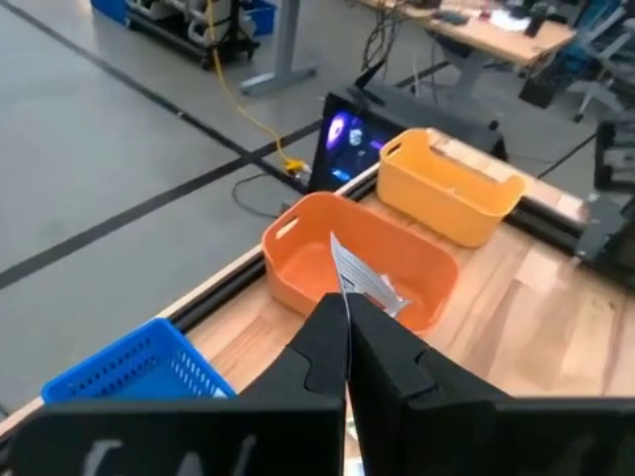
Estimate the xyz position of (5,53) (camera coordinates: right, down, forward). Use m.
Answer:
(-1.876, -1.111, 2.515)

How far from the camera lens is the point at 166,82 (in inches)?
102.68

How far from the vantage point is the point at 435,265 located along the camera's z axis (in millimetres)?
509

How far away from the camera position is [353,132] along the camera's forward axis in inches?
54.97

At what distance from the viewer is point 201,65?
281.2 centimetres

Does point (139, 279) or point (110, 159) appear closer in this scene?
point (139, 279)

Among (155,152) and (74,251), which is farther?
(155,152)

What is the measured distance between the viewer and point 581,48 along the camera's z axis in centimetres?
314.9

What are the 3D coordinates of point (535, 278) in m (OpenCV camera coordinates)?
(0.309, 0.057, 0.612)

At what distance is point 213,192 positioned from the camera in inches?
76.19

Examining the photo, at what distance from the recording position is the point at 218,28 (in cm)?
268.9

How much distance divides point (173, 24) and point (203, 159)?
1.42 m

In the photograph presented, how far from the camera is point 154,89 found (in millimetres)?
2515

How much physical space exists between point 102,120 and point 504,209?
216.6cm

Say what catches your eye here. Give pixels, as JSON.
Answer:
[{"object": "packet", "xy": [343, 270]}]

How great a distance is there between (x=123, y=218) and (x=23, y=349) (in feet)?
2.06

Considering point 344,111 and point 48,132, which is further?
point 48,132

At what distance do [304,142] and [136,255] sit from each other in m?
1.17
